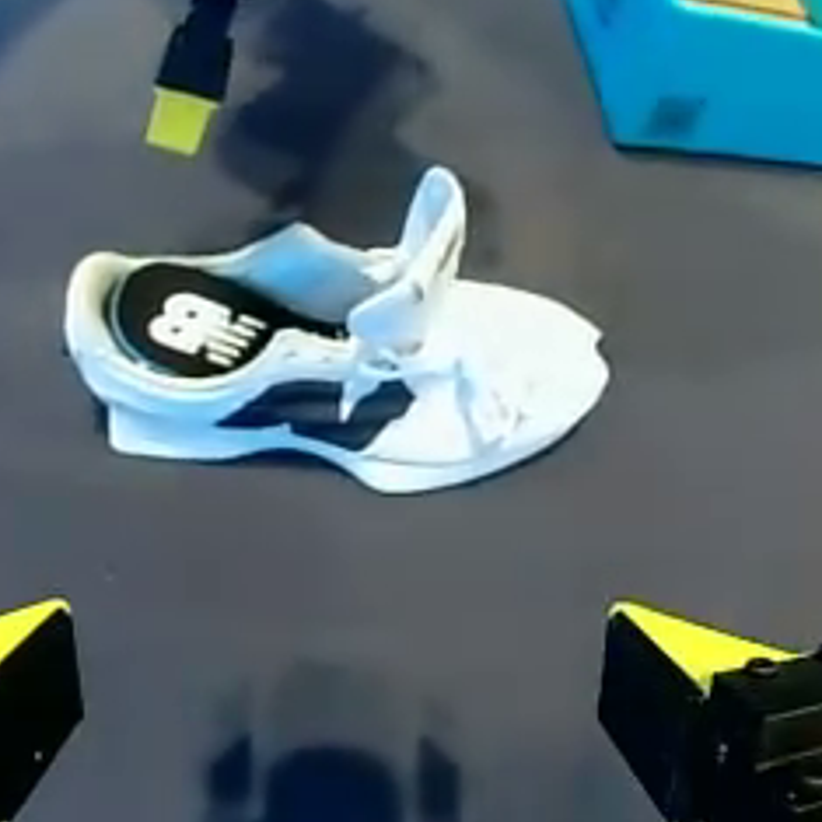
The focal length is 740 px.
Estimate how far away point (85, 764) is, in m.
0.334
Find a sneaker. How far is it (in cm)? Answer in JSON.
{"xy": [344, 379], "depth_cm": 34.9}
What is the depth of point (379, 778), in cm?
33.6
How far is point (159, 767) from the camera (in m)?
0.335
